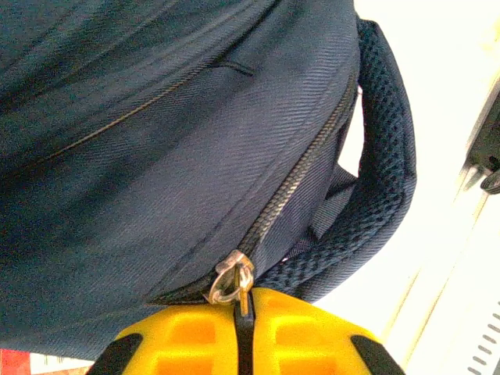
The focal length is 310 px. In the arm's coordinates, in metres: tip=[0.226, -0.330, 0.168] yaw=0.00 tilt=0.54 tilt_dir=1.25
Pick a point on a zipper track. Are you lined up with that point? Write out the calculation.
Zipper track: at (300, 176)
Going straight down, the gripper lands at: (211, 243)
Offset right in the image: about 0.014 m
Offset up in the image: about 0.038 m
Image right, in the arm's axes = (cos(yaw), sin(yaw)) = (cos(0.00), sin(0.00)) = (1.000, 0.000)
Image up, in the arm's axes = (-sin(yaw), cos(yaw)) = (0.000, 1.000)
Move = offset right * image right + offset up * image up = 0.014 * (1.000, 0.000) + 0.038 * (0.000, 1.000) = (0.014, 0.038) m
Target = tip + move = (0.226, -0.330) + (0.014, 0.038) = (0.240, -0.292) m
Distance to move = sqrt(0.014^2 + 0.038^2) = 0.040 m
Lined up (within 0.02 m)? 0.040 >= 0.02, so no
